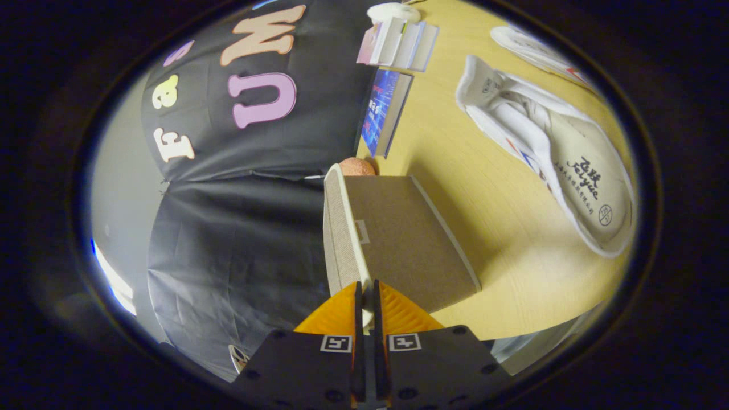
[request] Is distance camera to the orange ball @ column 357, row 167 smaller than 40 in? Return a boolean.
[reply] True
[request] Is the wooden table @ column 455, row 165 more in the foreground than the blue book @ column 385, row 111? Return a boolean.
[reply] True
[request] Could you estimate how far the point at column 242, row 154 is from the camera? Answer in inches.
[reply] 30.5 in
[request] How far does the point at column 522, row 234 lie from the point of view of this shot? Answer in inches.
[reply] 5.9 in
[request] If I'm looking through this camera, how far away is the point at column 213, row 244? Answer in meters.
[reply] 0.633 m
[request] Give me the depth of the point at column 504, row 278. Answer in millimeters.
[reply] 166 mm
